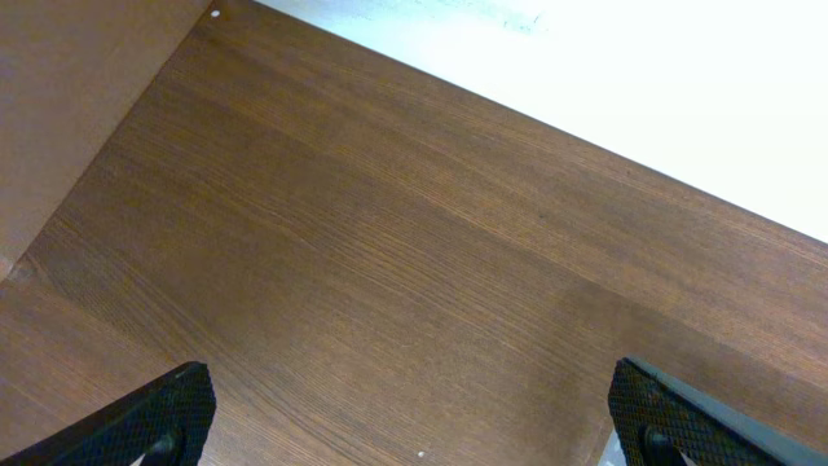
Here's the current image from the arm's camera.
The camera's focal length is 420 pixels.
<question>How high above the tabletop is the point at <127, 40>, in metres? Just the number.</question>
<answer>0.052</answer>
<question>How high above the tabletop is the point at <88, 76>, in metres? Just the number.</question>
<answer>0.061</answer>
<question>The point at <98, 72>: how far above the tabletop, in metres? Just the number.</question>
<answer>0.056</answer>
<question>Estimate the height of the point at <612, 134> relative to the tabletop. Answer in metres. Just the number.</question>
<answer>0.022</answer>
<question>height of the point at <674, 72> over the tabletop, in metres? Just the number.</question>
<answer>0.132</answer>
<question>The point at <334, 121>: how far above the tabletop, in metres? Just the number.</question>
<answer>0.000</answer>
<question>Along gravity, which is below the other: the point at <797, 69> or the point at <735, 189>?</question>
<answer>point at <735, 189></answer>
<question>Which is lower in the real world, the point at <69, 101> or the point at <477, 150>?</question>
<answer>point at <477, 150></answer>
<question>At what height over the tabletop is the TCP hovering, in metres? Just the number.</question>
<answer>0.347</answer>
